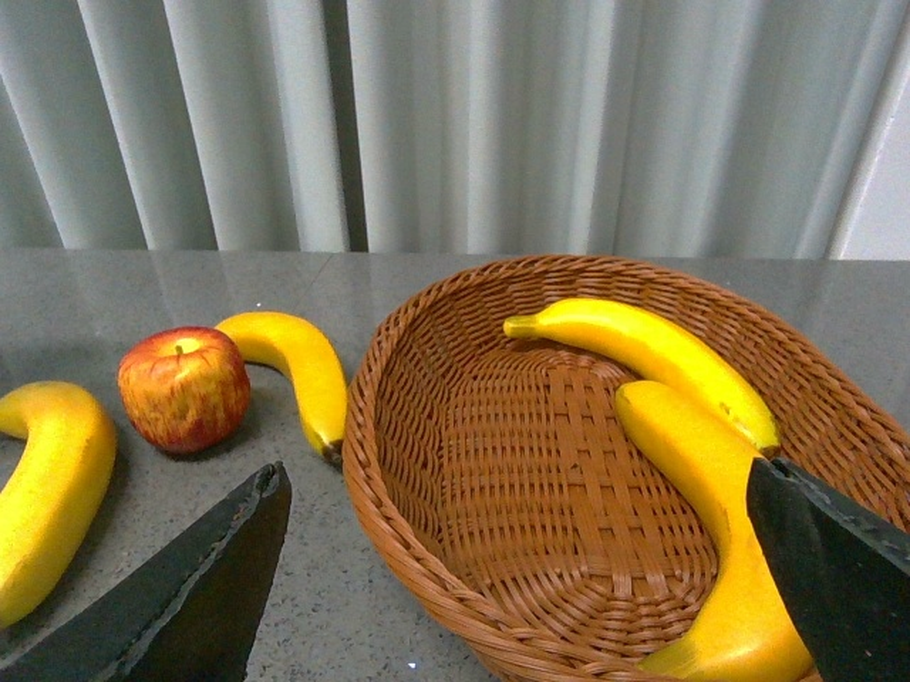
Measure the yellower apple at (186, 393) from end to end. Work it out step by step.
Real size ≈ 7.7 cm
Edges: (166, 330), (205, 448)
Size in the image = √((205 - 166)² + (448 - 330)²) = 124 px
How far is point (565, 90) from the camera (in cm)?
58.3
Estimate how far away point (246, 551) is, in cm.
8.2
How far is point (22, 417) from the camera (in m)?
0.328
